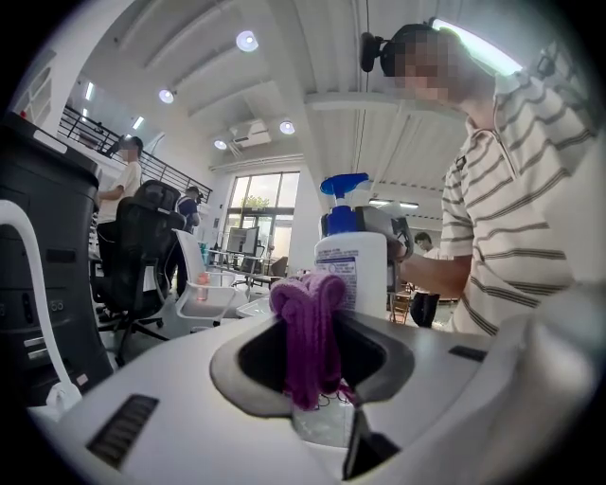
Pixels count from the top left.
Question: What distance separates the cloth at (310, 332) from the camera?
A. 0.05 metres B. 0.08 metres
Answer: B

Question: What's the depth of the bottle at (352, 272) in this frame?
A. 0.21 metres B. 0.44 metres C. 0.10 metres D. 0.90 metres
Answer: C

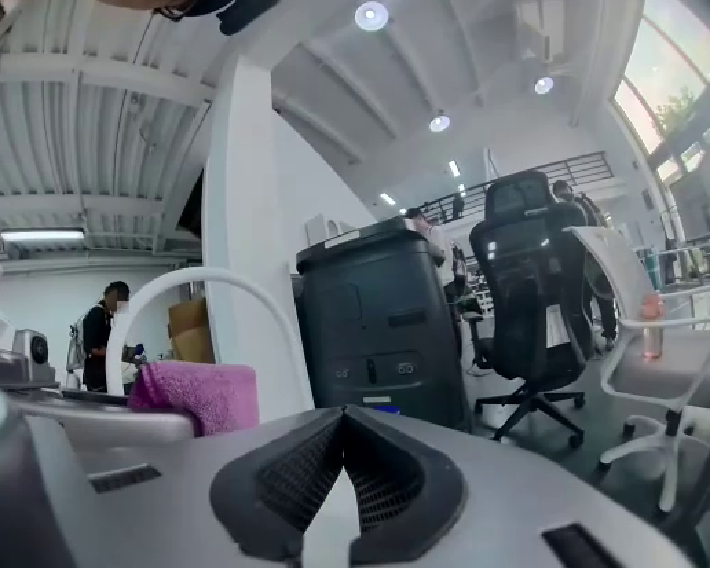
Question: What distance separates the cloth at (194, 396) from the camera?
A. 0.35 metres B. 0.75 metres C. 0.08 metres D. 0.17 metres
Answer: C

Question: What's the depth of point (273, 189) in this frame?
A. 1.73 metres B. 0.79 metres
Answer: B

